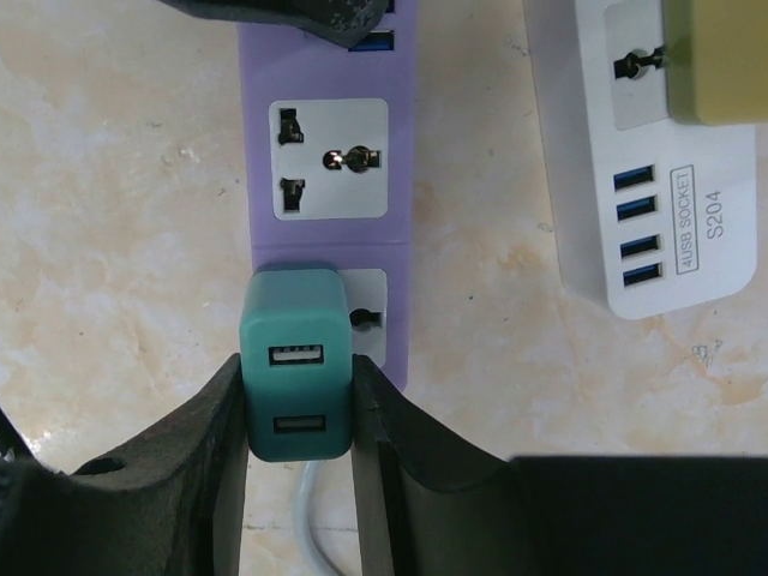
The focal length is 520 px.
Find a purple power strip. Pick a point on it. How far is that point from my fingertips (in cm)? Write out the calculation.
Where the fingertips would meet: at (305, 363), depth ≈ 14.9 cm
Purple power strip: at (295, 69), depth ≈ 14.0 cm
Ahead = object depth - fingertip depth = 14.0 - 14.9 = -0.9 cm
Right of the fingertips ≈ -0.2 cm
Down from the fingertips ≈ -8.1 cm
Straight-line distance = sqrt(ahead^2 + right^2 + down^2) = sqrt((-0.9)^2 + (-0.2)^2 + (-8.1)^2) = 8.2 cm
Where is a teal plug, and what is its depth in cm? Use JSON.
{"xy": [295, 324], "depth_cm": 11.8}
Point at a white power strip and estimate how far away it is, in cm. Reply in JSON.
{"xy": [653, 179], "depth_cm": 15.3}
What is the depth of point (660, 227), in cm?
15.7
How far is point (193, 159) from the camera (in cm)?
17.7
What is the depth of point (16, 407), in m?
0.203
